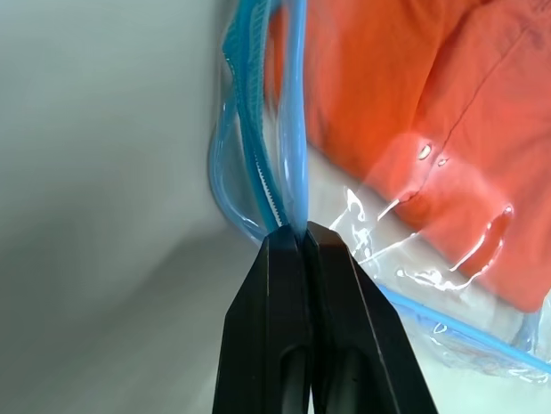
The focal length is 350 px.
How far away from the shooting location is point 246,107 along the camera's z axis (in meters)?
0.09

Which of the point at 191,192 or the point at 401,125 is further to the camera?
the point at 401,125

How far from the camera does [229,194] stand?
0.10m

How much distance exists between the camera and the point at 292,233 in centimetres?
8.1

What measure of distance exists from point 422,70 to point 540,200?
3.54 inches

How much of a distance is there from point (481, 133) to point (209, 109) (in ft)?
0.40

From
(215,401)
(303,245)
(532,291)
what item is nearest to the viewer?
(215,401)

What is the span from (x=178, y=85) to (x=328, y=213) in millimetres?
65

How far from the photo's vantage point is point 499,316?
16.8cm

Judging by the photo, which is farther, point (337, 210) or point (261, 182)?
point (337, 210)

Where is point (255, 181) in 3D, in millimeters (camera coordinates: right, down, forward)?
(-6, -7, 95)

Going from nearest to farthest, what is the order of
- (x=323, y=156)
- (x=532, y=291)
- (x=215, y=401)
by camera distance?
1. (x=215, y=401)
2. (x=323, y=156)
3. (x=532, y=291)

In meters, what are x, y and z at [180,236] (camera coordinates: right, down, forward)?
(-0.026, 0.008, 0.095)

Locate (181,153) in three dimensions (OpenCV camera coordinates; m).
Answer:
(-0.027, -0.015, 0.099)

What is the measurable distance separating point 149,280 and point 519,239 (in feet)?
0.55

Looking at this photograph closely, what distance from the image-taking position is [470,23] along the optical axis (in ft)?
0.50

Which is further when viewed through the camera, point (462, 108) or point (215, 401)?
point (462, 108)

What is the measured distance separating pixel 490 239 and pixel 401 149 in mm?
66

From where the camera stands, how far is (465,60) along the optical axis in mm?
150

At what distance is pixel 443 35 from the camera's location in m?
0.15

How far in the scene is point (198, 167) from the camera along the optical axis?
101mm

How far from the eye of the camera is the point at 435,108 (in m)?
0.14

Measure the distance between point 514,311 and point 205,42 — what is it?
182 millimetres
